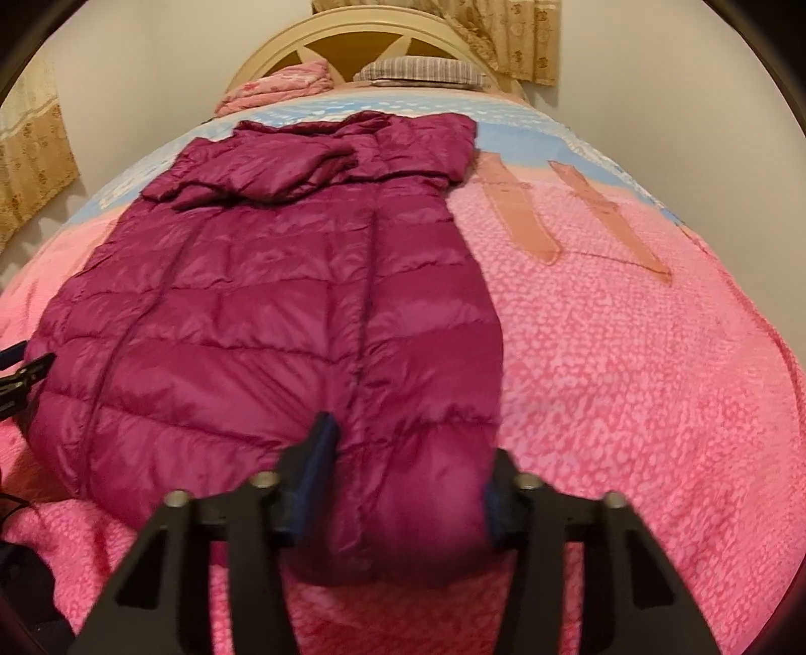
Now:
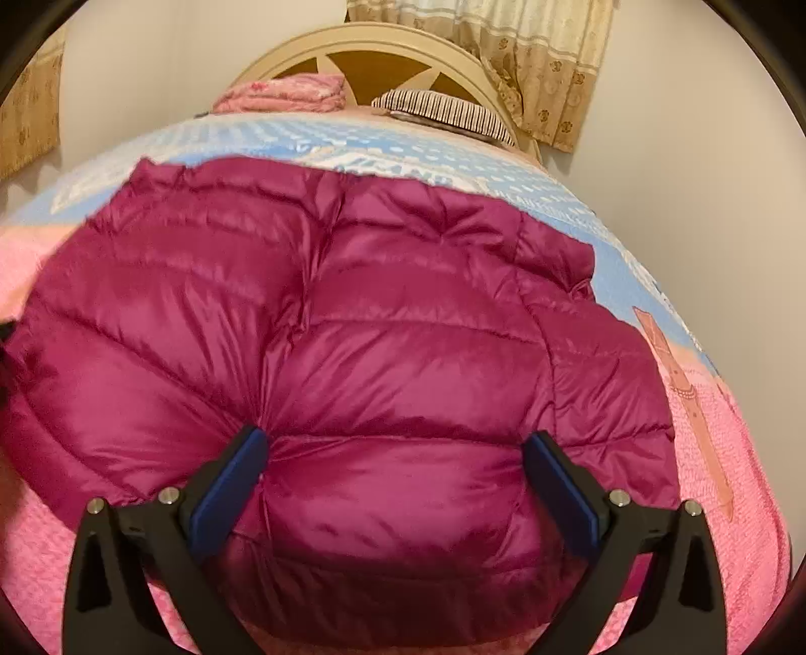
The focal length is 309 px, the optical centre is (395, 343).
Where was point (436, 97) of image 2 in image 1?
[411, 60]
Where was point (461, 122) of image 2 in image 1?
[438, 77]
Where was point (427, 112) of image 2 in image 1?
[405, 75]
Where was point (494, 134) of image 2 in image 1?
[470, 81]
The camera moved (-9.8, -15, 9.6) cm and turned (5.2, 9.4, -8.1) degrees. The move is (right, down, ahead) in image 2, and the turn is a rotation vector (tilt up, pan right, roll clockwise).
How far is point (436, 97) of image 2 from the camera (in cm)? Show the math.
In image 1: (411, 60)
Lens distortion: too large to triangulate
Depth by eye ≈ 101.4 cm
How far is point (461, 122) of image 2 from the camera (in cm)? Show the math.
In image 1: (438, 77)
Lens distortion: too large to triangulate
Depth by eye ≈ 103.1 cm
